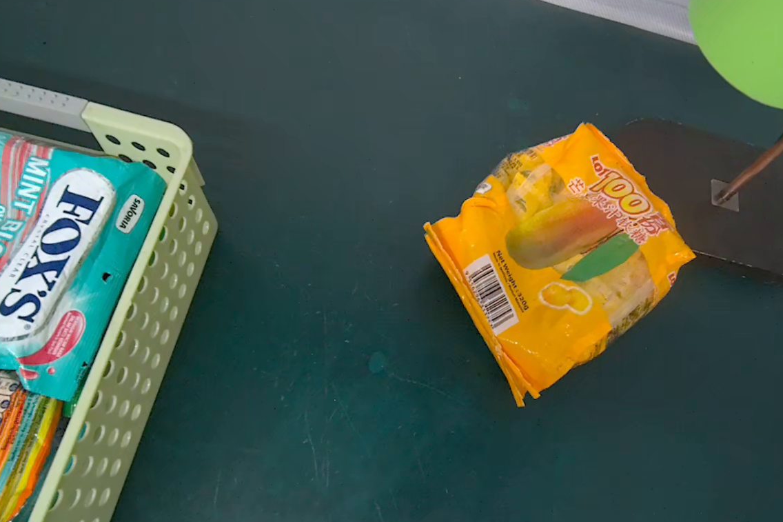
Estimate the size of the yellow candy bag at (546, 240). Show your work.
Physical size ≈ 14.3 cm
Edges: (495, 169), (615, 336)
Size in pixels = sqrt((615 - 495)^2 + (336 - 169)^2) = 206 px
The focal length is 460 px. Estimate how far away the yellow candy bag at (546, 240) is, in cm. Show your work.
Depth = focal length * physical size / size in pixels = 460 * 14.3 / 206 = 31.9 cm
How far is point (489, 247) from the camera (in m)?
0.32
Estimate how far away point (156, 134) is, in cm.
27.1
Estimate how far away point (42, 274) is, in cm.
25.1
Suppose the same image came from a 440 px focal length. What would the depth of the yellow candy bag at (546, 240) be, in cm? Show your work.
Depth = focal length * physical size / size in pixels = 440 * 14.3 / 206 = 30.5 cm
